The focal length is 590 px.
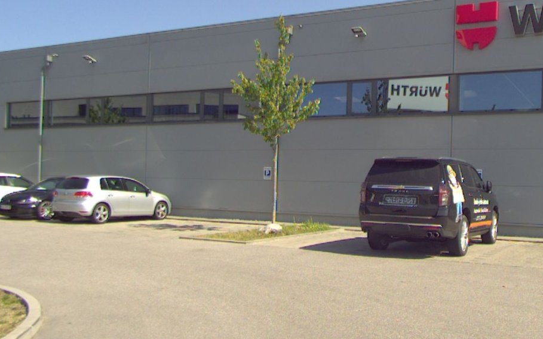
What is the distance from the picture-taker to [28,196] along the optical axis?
787 inches

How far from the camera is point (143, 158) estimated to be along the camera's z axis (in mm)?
23304

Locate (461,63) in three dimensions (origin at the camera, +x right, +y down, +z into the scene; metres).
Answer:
(5.52, -2.96, 16.68)

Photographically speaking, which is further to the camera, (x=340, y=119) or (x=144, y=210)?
(x=144, y=210)

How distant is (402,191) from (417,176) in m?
0.44

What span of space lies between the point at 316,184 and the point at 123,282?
11392 mm

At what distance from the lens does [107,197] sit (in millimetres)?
19070

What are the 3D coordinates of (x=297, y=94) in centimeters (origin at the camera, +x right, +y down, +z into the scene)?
(76, -204, 1657)

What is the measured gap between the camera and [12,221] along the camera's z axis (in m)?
17.6

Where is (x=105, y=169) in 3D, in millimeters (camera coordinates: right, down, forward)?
(-6564, -4, 24342)

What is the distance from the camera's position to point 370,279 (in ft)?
27.8

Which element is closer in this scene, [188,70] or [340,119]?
[340,119]

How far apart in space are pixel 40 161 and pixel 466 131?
18414 millimetres

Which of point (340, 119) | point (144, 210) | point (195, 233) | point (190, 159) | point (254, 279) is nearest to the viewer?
point (254, 279)

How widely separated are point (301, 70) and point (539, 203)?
8.57 meters

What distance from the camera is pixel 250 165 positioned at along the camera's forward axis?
67.6 ft

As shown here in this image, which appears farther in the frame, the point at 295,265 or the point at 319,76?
the point at 319,76

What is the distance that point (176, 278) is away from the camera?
8.66 meters

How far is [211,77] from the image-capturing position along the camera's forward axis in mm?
21607

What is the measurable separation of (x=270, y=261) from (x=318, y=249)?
187 centimetres

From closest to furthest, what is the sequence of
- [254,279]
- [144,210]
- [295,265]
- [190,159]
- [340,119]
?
[254,279]
[295,265]
[340,119]
[144,210]
[190,159]

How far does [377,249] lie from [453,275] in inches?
119

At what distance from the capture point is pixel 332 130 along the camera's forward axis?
18897 mm
